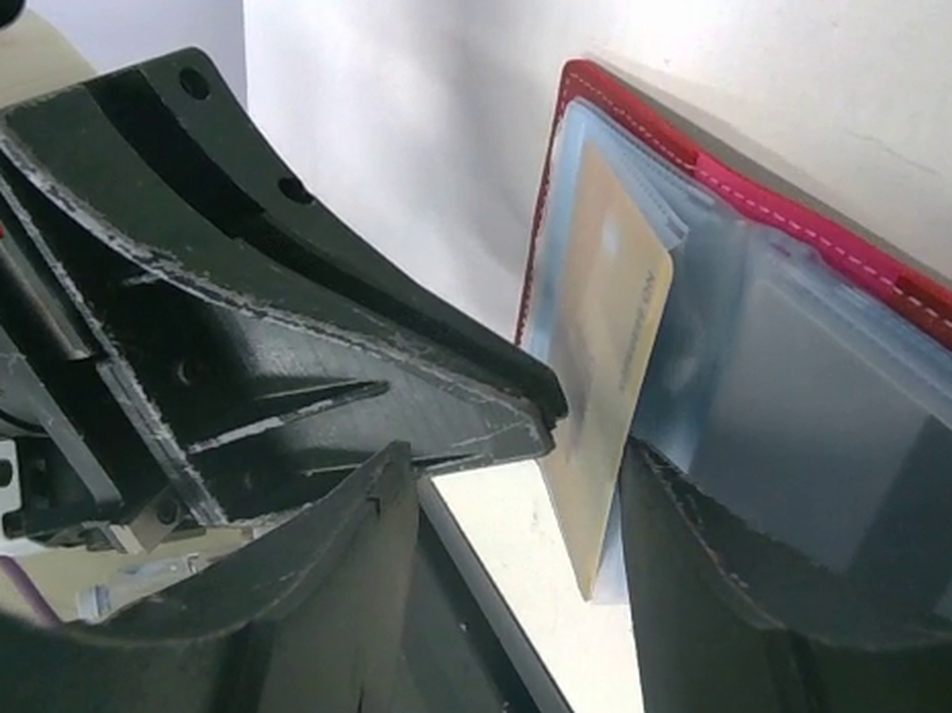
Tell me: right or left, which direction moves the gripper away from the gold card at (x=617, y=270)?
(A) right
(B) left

(B) left

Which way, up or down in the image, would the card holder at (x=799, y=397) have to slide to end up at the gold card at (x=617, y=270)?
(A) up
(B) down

(A) up

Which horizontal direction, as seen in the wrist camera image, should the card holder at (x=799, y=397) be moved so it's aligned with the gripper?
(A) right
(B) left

(B) left

